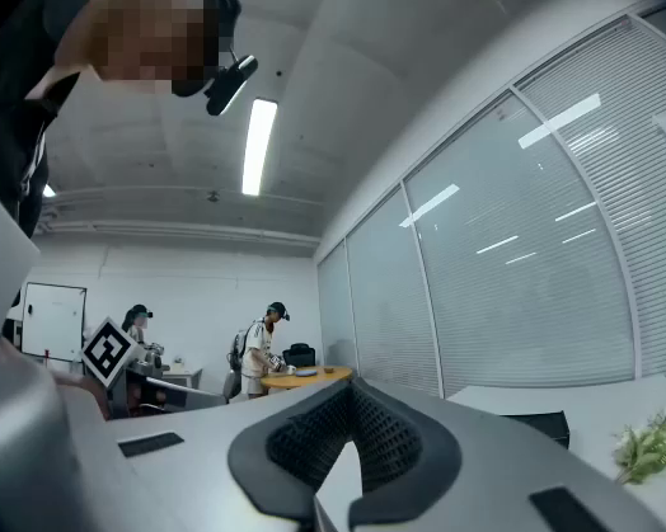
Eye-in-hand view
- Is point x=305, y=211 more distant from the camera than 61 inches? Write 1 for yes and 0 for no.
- 1
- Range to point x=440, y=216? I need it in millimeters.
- 1277 millimeters
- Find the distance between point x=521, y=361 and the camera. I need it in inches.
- 25.2 inches
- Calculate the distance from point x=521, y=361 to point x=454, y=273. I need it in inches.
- 26.3 inches
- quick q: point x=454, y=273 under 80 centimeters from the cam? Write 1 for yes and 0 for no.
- 0
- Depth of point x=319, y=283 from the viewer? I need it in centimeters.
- 363.3 centimeters
